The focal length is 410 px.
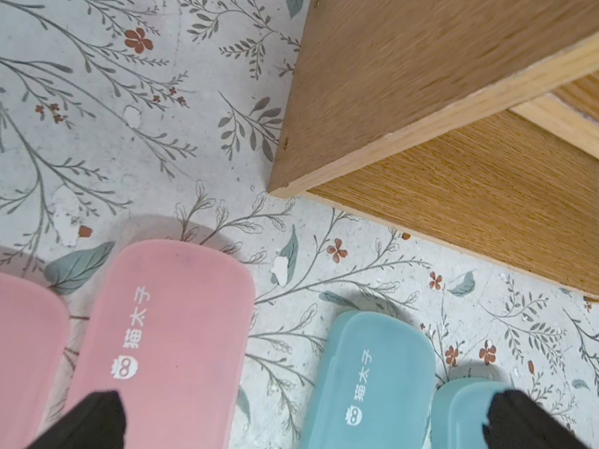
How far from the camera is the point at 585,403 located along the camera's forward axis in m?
0.335

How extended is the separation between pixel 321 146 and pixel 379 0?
0.065 meters

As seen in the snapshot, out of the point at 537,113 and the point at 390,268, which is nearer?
the point at 537,113

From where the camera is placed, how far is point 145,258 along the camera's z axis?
0.200 m

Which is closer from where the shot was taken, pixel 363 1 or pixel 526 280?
pixel 363 1

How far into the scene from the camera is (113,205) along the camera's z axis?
0.212m

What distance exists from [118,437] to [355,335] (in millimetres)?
162

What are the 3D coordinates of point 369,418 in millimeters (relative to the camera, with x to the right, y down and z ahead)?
(40, 101, 238)

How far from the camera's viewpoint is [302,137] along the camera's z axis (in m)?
0.215

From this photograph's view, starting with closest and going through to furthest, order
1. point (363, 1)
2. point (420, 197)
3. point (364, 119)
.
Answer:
point (364, 119), point (363, 1), point (420, 197)

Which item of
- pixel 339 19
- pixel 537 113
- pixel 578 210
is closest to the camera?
pixel 537 113

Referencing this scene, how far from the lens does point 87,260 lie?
0.206 metres

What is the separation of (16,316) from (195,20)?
0.170 meters

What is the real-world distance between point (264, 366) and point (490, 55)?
0.192 metres

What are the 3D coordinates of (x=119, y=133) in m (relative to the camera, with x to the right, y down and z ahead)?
(-0.095, -0.046, 0.216)

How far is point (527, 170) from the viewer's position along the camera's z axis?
308 mm

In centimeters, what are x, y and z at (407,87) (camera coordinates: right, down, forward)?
(3.6, -4.4, 13.2)

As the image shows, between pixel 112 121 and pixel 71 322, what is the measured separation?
9.5 cm

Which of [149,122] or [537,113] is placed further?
[149,122]

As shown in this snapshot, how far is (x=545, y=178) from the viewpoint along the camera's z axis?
0.316 metres

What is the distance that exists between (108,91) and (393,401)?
22.8 centimetres

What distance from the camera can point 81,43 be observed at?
0.211 metres

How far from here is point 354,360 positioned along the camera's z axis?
9.42 inches
